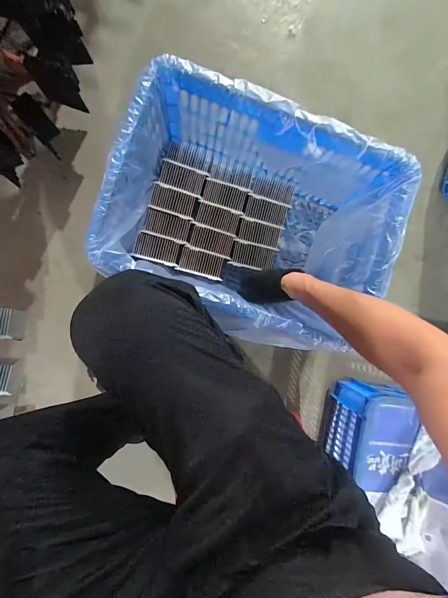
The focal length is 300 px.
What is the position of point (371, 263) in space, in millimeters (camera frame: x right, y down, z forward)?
(263, -63, 540)

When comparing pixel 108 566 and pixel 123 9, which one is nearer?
pixel 108 566

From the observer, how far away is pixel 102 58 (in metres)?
0.740

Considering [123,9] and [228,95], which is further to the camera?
[123,9]

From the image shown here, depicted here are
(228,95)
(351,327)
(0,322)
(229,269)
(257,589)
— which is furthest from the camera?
(229,269)

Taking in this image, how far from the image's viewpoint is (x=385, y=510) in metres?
0.796

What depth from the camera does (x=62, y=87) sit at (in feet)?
1.904

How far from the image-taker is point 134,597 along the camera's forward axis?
0.293 meters

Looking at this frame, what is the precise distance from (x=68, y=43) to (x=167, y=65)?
0.242 m

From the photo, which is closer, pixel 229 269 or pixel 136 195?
pixel 136 195

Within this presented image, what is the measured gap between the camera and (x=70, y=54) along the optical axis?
1.871 feet

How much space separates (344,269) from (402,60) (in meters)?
0.638

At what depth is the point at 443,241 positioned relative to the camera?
861 millimetres

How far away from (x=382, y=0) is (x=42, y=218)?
39.73 inches

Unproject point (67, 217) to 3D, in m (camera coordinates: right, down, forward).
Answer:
(-0.380, -0.197, 0.735)

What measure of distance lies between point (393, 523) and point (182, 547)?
30.89 inches

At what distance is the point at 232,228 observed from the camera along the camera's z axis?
0.689 m

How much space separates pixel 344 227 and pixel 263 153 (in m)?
0.236

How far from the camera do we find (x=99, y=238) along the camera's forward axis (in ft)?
1.560

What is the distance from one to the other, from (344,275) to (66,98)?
642 millimetres

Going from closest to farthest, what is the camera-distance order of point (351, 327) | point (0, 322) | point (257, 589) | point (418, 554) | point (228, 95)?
point (257, 589)
point (351, 327)
point (228, 95)
point (0, 322)
point (418, 554)

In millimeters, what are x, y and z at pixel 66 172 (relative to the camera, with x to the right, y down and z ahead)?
(-385, -309, 738)

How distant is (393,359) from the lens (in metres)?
0.361
